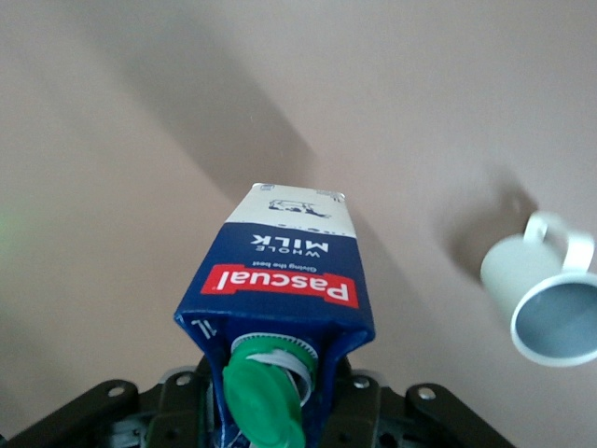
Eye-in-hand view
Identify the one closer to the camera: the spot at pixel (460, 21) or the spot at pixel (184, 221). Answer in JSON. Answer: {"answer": "spot at pixel (460, 21)"}
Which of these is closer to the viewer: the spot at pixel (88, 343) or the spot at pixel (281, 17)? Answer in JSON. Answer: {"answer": "spot at pixel (281, 17)"}
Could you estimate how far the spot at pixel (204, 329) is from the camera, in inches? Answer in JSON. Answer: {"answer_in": 4.5}
